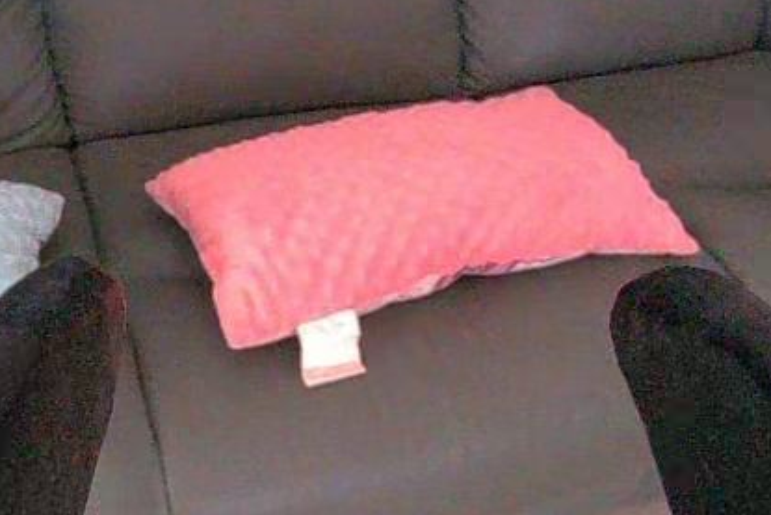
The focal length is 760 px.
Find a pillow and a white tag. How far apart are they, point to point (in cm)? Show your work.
Pillow: at (365, 211), depth ≈ 58.9 cm
White tag: at (331, 356), depth ≈ 55.9 cm
Difference in the image plane ≈ 11.2 cm
Depth difference = 58.9 − 55.9 = 3.0 cm
Total distance = √(difference in the image plane² + depth difference²) = √(11.2² + 3.0²) = 11.6 cm
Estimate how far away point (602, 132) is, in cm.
70.6
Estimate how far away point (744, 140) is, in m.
0.894
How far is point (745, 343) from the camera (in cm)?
7.6
